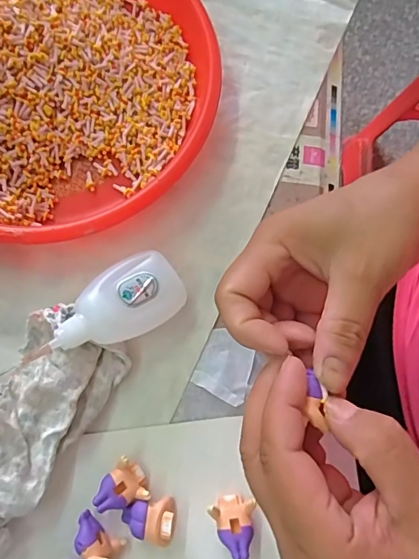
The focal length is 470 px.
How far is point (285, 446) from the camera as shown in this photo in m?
0.201

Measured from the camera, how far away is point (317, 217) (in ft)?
0.788

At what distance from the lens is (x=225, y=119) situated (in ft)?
1.120

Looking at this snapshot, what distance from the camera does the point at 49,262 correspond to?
0.307 meters

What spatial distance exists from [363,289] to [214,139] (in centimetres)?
16.6

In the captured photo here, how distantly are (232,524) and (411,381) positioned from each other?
0.553 ft

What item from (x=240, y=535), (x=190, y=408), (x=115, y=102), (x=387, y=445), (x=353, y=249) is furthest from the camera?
(x=115, y=102)

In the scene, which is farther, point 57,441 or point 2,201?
point 2,201

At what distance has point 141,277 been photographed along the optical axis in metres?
0.282

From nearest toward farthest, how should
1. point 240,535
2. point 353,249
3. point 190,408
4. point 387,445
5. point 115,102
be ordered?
1. point 387,445
2. point 353,249
3. point 240,535
4. point 190,408
5. point 115,102

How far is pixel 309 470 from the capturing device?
0.197 metres

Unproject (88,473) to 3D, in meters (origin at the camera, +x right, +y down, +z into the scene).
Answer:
(-0.073, 0.116, 0.278)

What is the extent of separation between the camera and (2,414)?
0.842 ft

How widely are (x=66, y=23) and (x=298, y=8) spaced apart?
0.175 metres

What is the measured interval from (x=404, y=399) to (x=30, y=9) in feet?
1.243

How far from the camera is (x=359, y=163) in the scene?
993mm

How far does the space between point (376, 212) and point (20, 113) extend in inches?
8.97

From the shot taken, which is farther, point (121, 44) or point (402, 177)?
point (121, 44)

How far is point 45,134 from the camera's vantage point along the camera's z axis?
30.5 centimetres

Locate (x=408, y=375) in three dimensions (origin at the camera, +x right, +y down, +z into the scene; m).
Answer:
(0.142, 0.069, 0.356)

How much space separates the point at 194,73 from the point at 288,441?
255 millimetres

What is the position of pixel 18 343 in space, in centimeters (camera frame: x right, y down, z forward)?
(-12.2, 4.1, 29.1)

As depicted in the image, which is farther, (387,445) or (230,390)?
(230,390)
